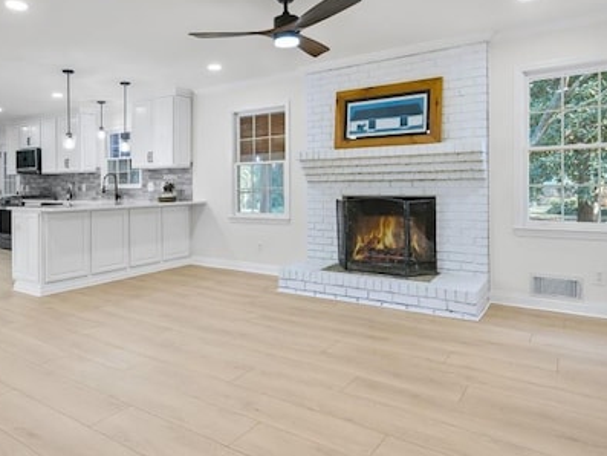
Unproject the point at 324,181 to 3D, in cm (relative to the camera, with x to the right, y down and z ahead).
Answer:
(22, -55, 532)

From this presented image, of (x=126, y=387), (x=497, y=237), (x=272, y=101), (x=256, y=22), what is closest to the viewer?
(x=126, y=387)

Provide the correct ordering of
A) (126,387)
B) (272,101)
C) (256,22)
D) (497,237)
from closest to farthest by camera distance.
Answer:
1. (126,387)
2. (256,22)
3. (497,237)
4. (272,101)

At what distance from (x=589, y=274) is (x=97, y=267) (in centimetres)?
504

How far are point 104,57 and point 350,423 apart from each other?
4.40 metres

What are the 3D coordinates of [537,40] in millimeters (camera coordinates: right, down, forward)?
(2120, -1735, 4379)

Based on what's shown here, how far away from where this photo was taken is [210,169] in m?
6.46

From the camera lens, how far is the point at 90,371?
2.75m

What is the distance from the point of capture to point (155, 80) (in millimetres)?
5763

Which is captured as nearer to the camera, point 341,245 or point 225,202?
point 341,245

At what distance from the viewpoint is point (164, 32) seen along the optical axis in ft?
13.1

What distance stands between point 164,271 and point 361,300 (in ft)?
9.47

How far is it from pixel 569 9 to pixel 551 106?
842mm

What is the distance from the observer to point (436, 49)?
184 inches

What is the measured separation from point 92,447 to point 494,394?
214 cm

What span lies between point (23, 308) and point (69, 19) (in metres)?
2.71

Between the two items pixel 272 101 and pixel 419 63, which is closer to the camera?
pixel 419 63

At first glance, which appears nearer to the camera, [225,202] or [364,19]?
[364,19]

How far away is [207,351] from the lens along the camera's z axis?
3.18m

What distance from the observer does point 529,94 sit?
452cm

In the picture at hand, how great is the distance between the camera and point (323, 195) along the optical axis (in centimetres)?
541

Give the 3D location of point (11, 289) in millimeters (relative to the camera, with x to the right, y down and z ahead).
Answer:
(-3332, 710, 4772)

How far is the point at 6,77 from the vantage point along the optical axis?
5.23 m
